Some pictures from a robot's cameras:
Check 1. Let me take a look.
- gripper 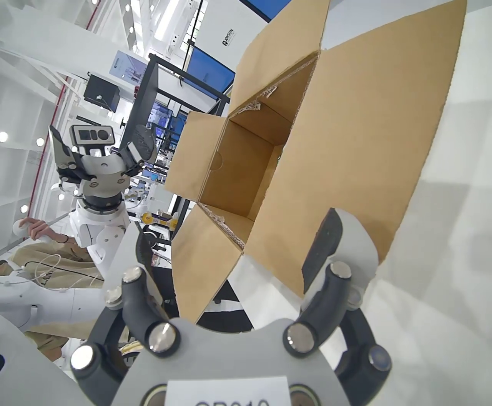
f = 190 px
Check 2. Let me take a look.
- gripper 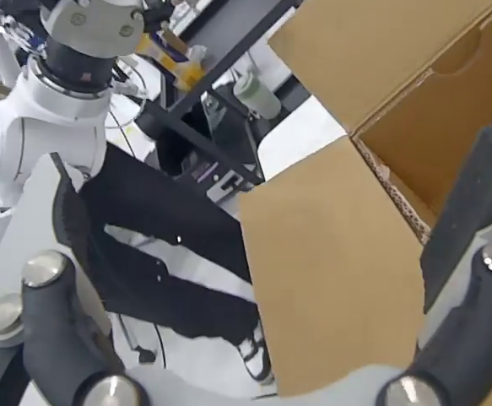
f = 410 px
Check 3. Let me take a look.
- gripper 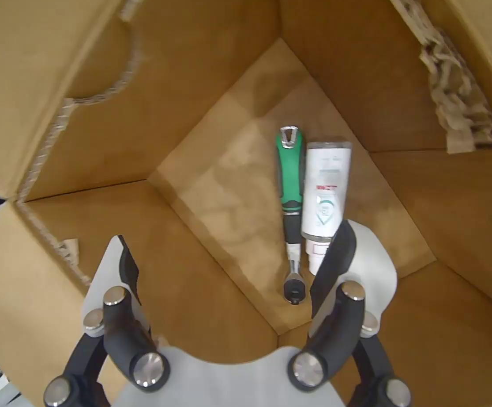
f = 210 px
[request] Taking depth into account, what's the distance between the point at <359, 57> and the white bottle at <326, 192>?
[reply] 11.4 centimeters
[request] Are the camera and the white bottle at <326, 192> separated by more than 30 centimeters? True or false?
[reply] false
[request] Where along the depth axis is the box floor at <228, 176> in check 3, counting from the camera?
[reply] 25.3 centimeters
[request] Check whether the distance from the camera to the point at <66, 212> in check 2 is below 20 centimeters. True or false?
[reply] true
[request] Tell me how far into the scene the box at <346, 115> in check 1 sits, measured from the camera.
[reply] 15.5 centimeters
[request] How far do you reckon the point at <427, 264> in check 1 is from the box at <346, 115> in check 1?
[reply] 18.2 centimeters
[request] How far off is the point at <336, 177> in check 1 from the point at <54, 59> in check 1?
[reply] 437.3 centimeters
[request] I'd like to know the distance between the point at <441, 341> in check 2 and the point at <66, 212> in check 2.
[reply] 8.1 centimeters
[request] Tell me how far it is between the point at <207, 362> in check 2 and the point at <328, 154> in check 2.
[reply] 123.1 centimeters
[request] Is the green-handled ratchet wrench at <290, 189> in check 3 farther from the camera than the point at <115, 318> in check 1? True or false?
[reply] true
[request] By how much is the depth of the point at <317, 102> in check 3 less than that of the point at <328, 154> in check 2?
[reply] 14.2 centimeters
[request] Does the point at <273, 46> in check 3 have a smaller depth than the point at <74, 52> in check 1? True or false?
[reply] true
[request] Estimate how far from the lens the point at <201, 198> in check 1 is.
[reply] 47.6 centimeters
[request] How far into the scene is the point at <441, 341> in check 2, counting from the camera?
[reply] 7.0 centimeters
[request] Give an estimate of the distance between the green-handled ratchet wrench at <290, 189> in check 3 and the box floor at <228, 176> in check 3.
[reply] 7.5 centimeters
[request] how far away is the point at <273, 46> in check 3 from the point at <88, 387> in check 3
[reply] 27.0 centimeters
